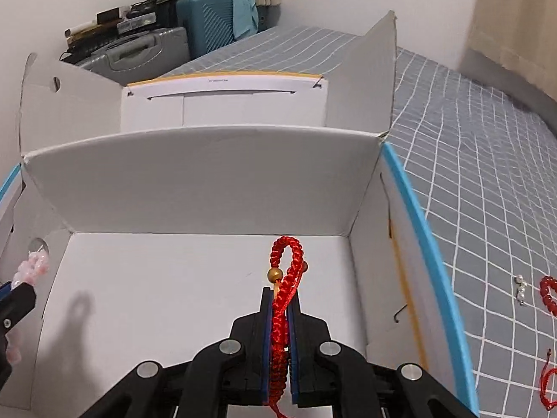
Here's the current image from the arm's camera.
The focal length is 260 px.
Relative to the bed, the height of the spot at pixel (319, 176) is 3.1 inches.
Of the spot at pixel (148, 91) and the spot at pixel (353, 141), the spot at pixel (148, 91) is lower.
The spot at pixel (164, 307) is 0.0 inches above the bed.
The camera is 8.0 inches above the bed.
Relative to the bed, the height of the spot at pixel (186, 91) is 2.4 inches.
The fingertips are 3.2 inches off the bed.
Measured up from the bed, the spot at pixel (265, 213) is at 1.3 inches.
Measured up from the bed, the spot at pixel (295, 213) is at 1.3 inches.
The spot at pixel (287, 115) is 1.1 inches above the bed.
